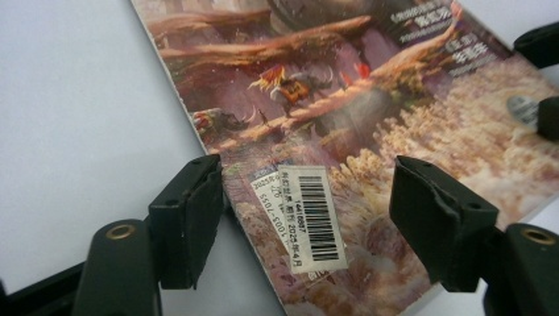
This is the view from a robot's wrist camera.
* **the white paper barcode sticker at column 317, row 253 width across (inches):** 0.7
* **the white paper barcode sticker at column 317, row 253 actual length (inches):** 1.3
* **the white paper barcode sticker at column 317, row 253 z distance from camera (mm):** 87
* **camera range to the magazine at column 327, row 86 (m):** 0.131
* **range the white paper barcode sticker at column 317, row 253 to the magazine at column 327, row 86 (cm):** 7.7
